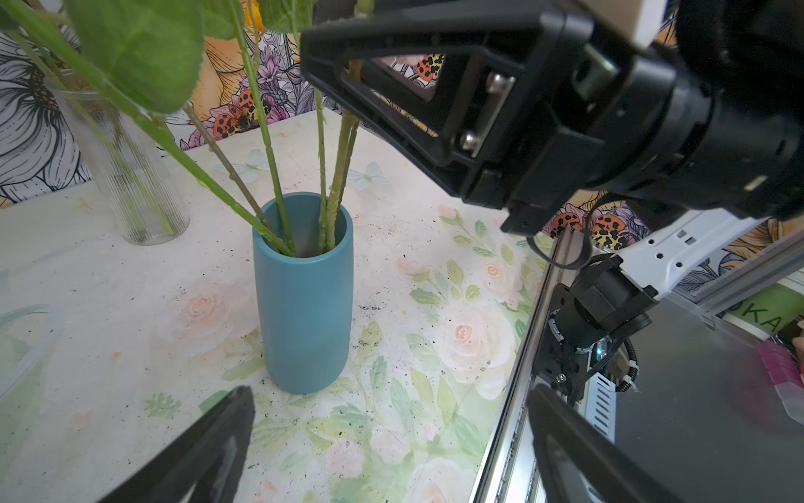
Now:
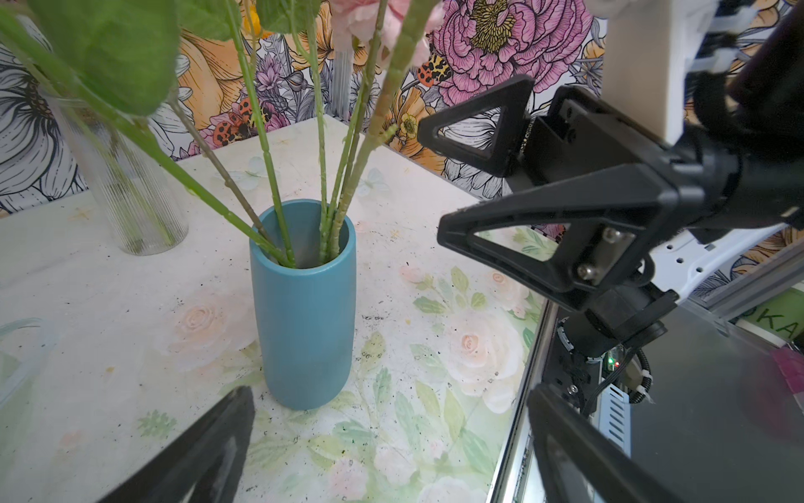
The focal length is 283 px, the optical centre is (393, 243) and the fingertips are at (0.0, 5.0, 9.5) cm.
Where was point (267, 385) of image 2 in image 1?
[268, 370]
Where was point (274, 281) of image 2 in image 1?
[275, 269]
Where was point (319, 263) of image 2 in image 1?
[318, 253]
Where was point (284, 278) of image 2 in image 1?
[285, 267]
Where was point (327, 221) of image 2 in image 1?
[326, 213]
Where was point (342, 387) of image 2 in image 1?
[340, 373]
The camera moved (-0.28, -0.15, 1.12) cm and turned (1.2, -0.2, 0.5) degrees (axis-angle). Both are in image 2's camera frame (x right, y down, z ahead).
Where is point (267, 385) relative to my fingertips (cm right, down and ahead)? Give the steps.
In image 1: (268, 370)
Lens distortion: small
Corrected for the turn = (268, 370) rotated by (-1.2, 0.2, -0.5) degrees = (269, 378)
Parallax in y = 378 - 385 = -7 px, too small to triangulate
Estimated depth ~ 30.4 cm
Right of the camera ~ -13.5 cm
Down from the camera ~ 14.3 cm
From the fingertips = (right, down, depth) - fingertips = (-13.5, 14.3, 30.4) - (0.0, 5.0, 9.5) = (-13.5, 9.3, 20.9) cm
Would closing now pinch that exact spot? no
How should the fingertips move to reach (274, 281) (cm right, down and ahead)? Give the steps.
In image 1: (275, 269)
Lens distortion: small
Corrected for the turn = (275, 269) rotated by (-1.2, 0.2, -0.5) degrees = (276, 276)
Parallax in y = 276 - 281 = -5 px, too small to triangulate
Estimated depth ~ 17.7 cm
Right of the camera ~ -7.4 cm
Down from the camera ~ 2.2 cm
From the fingertips = (right, down, depth) - fingertips = (-7.4, 2.2, 17.7) - (0.0, 5.0, 9.5) = (-7.4, -2.8, 8.2) cm
Would closing now pinch that exact spot? no
